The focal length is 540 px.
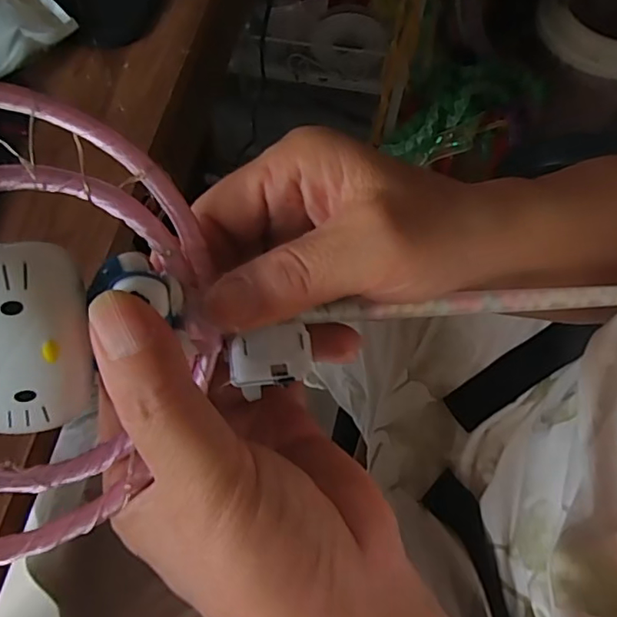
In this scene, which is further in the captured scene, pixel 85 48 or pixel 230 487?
pixel 85 48

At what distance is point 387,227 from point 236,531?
0.09 meters

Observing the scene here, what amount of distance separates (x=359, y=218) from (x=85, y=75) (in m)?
0.23

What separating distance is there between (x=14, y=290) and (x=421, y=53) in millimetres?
766

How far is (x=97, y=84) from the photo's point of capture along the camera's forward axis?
0.994 ft

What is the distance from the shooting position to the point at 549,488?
0.34 m

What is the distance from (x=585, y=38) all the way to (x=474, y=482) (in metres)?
0.83

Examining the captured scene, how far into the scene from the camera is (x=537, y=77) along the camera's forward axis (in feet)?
2.92

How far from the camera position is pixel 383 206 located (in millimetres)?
163

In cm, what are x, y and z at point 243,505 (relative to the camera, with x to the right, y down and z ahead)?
(-1.6, 4.9, 13.7)

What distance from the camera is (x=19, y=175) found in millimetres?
145

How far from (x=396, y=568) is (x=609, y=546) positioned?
0.11 metres

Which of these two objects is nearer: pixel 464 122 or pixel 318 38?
pixel 318 38

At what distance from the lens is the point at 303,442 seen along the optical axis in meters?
0.20

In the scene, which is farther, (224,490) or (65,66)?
(65,66)

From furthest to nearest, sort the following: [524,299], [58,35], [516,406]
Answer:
[516,406] > [58,35] > [524,299]

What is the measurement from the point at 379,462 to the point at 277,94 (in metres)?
0.65

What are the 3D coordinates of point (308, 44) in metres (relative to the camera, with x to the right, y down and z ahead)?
(-0.001, -0.368, 0.743)

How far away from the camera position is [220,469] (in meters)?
0.14

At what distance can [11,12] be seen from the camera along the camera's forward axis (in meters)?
0.30

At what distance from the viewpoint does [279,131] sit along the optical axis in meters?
0.91

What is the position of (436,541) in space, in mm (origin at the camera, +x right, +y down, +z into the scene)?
(87, 158, 379)

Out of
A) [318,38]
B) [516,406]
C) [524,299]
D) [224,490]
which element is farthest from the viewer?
[318,38]
